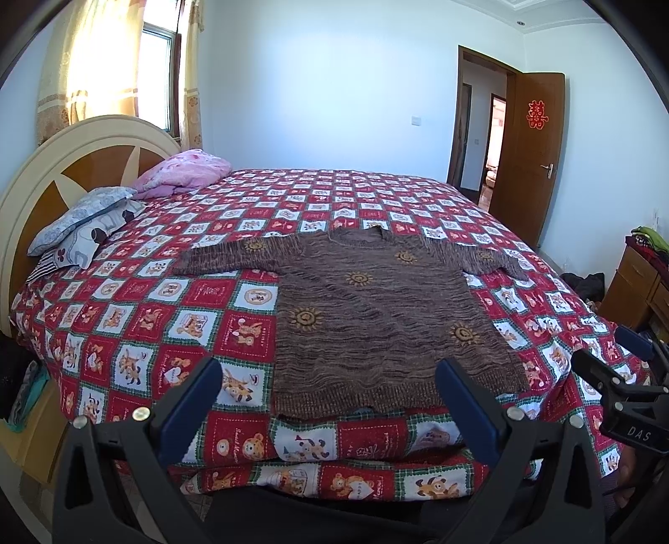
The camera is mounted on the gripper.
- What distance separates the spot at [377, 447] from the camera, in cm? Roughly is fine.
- About 24 cm
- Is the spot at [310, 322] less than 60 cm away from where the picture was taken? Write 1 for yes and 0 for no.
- 1
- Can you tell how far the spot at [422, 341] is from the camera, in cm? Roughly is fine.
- About 36 cm
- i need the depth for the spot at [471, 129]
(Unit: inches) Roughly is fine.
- About 123 in
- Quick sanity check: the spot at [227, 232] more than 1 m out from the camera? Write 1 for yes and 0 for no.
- 0
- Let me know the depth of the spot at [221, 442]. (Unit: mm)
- About 238 mm
